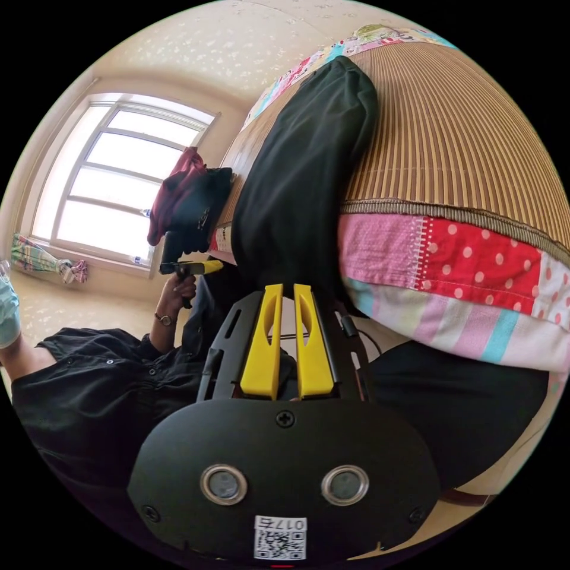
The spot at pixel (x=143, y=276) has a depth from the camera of 51.3in.
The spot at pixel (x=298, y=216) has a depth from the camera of 8.0in.
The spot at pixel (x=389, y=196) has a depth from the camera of 4.8in.
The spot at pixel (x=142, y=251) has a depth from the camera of 49.7in.
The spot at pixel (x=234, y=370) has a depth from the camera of 2.5in.
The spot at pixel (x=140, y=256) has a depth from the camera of 49.6in.
